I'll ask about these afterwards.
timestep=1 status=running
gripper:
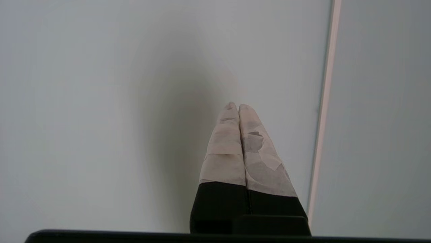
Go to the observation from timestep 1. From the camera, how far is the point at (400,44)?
Approximately 0.387 m.

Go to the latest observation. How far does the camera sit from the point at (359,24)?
Approximately 0.386 m.

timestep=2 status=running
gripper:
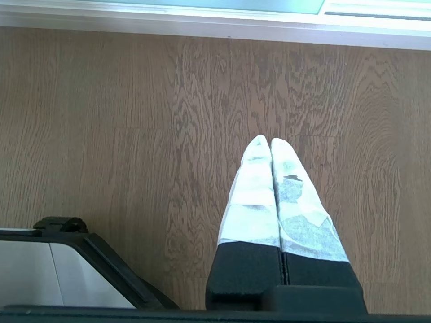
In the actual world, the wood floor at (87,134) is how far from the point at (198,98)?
Approximately 0.262 m.

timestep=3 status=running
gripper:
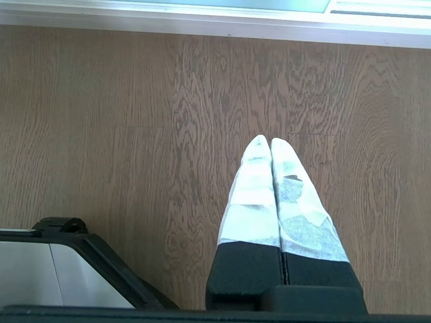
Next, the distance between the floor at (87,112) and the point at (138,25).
Approximately 0.229 m.

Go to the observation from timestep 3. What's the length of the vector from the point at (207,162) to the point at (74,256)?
Approximately 0.316 m.

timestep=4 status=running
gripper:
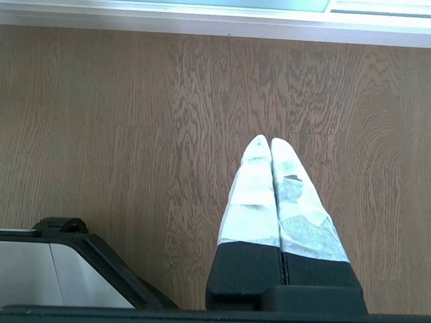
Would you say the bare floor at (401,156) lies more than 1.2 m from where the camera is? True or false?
False.

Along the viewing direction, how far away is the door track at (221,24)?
Approximately 0.645 m.

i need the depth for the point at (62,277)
Approximately 0.453 m.

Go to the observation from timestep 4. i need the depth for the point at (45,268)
Approximately 0.453 m.

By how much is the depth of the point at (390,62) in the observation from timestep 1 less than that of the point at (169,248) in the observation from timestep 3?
0.244 m.

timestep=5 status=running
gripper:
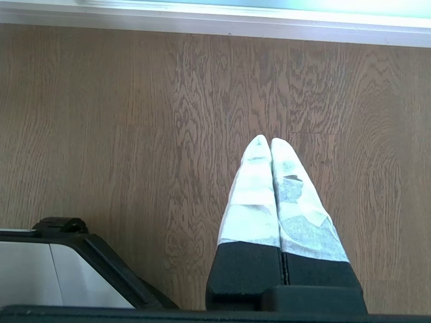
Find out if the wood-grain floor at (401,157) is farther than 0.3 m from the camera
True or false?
True.

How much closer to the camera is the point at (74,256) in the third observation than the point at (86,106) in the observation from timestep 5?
0.236 m.

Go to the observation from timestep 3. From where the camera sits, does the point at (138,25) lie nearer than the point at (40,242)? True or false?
False.

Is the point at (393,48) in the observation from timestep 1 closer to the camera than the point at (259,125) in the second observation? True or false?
True.

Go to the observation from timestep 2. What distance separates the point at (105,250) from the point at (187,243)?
Approximately 0.206 m.

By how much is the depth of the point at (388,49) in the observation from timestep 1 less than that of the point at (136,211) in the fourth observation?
0.261 m.

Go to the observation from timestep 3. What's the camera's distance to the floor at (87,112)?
Approximately 0.681 m.

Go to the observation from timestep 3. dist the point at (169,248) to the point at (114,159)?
Approximately 0.232 m.

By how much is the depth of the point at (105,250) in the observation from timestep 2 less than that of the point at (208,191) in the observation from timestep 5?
0.174 m.

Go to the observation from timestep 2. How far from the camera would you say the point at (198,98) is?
Approximately 0.668 m.

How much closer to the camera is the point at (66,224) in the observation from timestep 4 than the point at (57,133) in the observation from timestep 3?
0.095 m.

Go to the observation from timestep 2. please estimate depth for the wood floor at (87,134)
Approximately 0.676 m.

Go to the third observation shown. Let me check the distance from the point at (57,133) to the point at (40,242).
Approximately 0.311 m.

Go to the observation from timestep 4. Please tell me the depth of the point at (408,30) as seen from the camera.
Approximately 0.605 m.

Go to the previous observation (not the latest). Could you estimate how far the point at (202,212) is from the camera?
Approximately 0.645 m.

